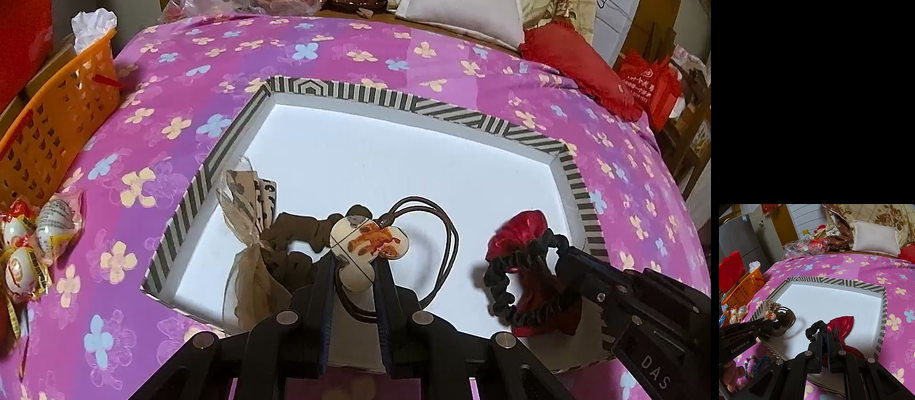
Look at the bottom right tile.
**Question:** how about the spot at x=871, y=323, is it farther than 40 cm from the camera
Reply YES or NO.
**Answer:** NO

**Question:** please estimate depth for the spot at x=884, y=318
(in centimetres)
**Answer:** around 13.1 cm

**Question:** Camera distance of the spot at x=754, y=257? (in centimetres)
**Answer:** around 96.6 cm

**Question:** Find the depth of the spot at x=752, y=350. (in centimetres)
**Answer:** around 19.4 cm

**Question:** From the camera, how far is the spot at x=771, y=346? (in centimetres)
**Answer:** around 18.9 cm

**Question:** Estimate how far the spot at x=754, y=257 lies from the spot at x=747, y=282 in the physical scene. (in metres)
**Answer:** around 0.901 m

